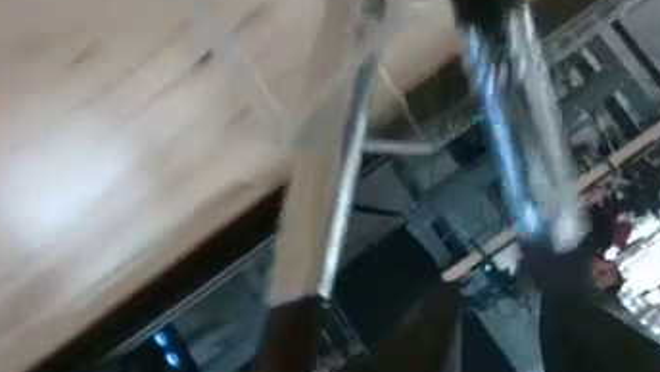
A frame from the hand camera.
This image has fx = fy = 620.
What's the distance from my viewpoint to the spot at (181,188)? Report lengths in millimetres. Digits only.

277

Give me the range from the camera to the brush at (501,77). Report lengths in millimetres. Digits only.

84

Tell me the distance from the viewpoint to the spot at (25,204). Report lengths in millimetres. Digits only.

221

